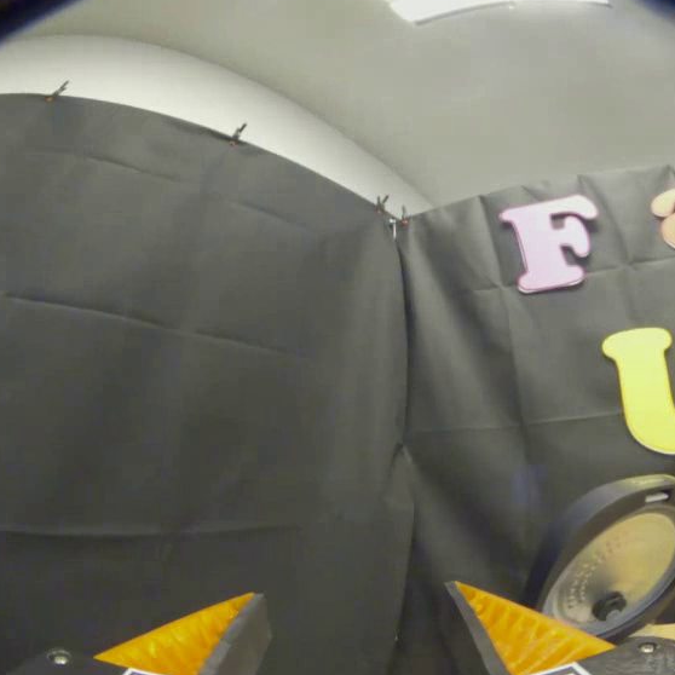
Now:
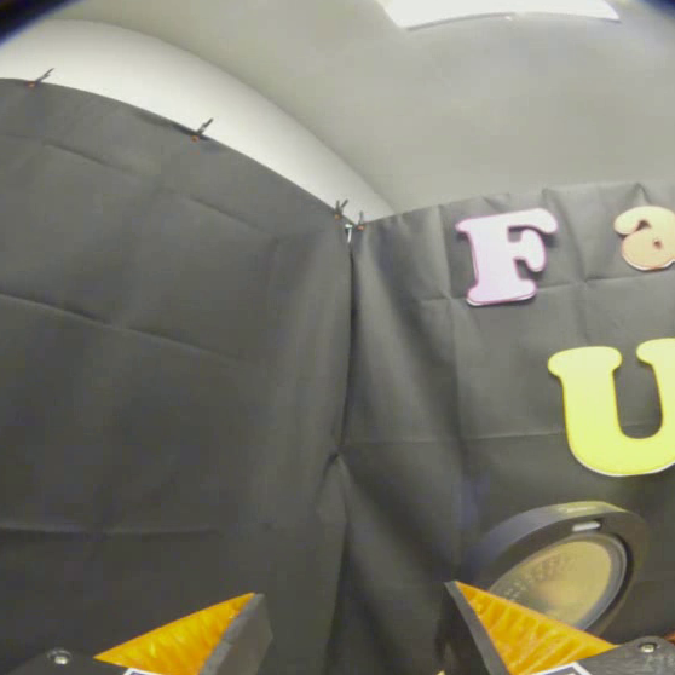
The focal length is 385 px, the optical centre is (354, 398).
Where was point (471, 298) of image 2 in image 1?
[522, 286]
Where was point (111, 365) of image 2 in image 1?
[180, 369]
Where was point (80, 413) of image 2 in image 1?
[153, 416]
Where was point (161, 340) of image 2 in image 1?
[227, 342]
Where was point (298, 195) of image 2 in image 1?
[340, 193]
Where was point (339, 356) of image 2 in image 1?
[397, 349]
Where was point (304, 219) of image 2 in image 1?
[349, 217]
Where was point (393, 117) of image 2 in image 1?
[417, 110]
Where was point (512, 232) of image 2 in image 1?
[555, 220]
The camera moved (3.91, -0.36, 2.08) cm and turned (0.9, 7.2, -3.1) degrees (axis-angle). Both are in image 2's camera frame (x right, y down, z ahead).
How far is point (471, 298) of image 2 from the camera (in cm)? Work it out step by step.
In image 1: (522, 286)
Lens distortion: too large to triangulate
Depth by eye ≈ 103.4 cm
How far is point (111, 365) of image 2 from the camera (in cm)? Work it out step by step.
In image 1: (180, 369)
Lens distortion: too large to triangulate
Depth by eye ≈ 58.2 cm
